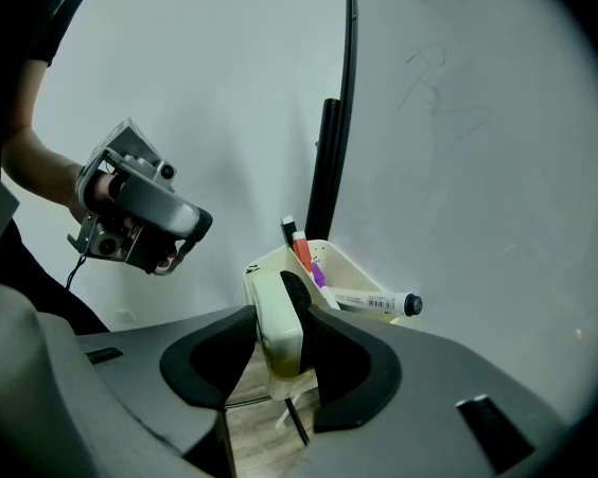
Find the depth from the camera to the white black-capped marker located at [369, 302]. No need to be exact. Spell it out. One hundred twenty-one millimetres.
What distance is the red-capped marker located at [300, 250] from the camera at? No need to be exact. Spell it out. One hundred fifty-nine millimetres.
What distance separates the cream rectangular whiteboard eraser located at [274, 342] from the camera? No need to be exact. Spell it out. Eighty-four millimetres.
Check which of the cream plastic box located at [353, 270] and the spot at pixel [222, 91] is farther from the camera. The spot at pixel [222, 91].
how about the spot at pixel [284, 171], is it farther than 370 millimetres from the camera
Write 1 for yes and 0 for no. 1
